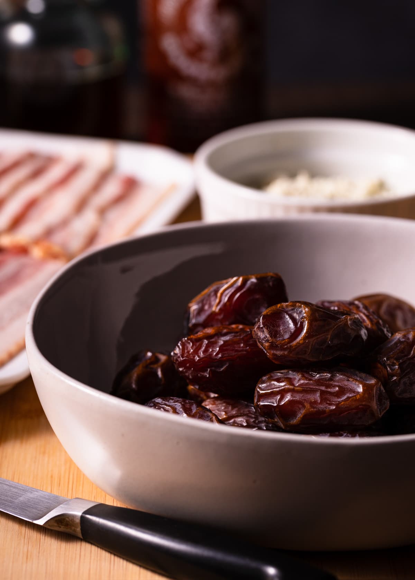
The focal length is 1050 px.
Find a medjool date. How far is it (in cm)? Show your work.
Position in the image: (320, 399)
Opposite edges: (254, 397), (387, 400)
Size in the image = √((387 − 254)² + (400 − 397)²) = 133 px
Actual size ≈ 4.1 cm
Depth = focal length × actual size / size in the image = 1050 × 4.1 / 133 = 32.4 cm
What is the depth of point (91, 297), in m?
0.382
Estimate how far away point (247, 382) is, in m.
0.342
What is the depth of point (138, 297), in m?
0.397
